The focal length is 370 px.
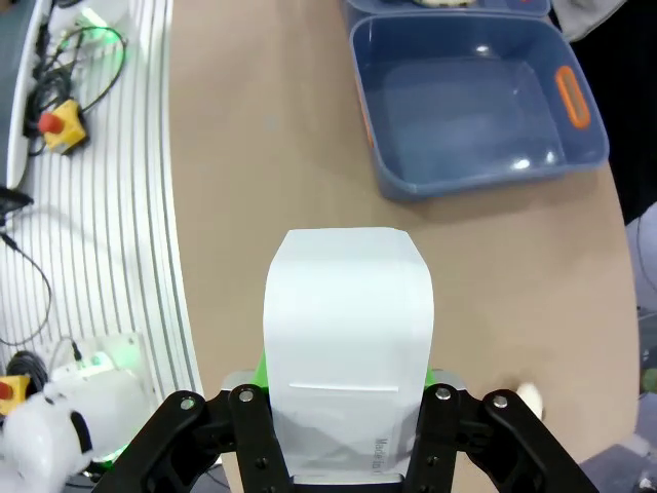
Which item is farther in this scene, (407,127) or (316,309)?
(407,127)

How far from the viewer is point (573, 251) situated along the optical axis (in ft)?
1.321

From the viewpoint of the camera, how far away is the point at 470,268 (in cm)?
40.4

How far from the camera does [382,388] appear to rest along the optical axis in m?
0.096

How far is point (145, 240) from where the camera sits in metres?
0.568

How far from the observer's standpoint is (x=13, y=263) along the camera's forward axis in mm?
573

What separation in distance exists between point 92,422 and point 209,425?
18.08 inches

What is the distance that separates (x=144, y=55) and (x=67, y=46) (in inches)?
8.09

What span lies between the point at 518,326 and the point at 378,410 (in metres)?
0.367

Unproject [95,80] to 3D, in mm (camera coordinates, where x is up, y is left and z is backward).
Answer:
(357, 482, -607)

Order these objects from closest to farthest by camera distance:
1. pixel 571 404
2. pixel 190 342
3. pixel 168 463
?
pixel 168 463, pixel 571 404, pixel 190 342

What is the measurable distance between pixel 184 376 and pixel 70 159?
1.542 ft

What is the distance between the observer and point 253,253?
0.412 metres

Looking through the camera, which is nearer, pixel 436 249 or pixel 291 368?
pixel 291 368

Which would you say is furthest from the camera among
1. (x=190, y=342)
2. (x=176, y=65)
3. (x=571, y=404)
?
(x=190, y=342)

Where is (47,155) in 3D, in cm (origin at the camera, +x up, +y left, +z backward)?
(20.1, 57.8, -59.3)

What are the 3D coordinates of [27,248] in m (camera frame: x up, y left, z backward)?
(0.011, 0.606, -0.575)

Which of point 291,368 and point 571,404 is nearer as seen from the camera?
point 291,368

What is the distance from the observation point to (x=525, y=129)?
1.365ft

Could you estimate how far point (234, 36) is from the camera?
0.443 meters

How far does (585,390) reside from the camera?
38.6 cm

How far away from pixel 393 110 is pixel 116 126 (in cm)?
51.0

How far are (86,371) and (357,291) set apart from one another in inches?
22.58
